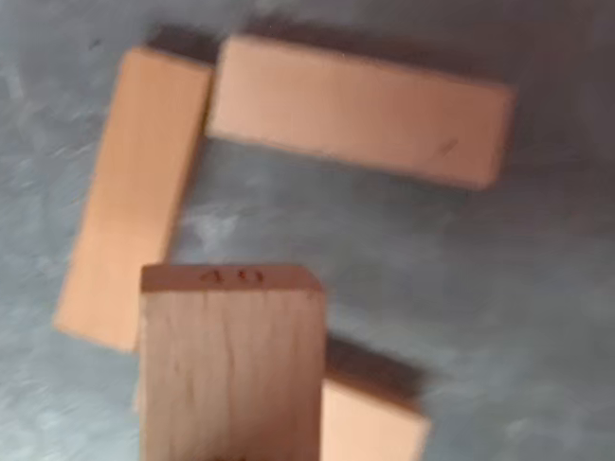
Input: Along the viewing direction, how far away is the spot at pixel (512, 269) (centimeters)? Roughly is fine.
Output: The spot at pixel (512, 269) sits about 19 cm away.
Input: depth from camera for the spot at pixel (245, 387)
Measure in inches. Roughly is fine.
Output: Close to 3 in.
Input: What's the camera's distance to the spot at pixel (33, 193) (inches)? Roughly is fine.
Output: 7 in, roughly.
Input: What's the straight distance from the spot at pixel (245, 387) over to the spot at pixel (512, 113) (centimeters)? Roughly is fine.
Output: I'd say 13 cm.
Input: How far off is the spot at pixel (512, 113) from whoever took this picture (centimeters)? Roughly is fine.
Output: Somewhere near 19 cm.
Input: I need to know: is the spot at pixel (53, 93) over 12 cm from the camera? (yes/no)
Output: Yes.
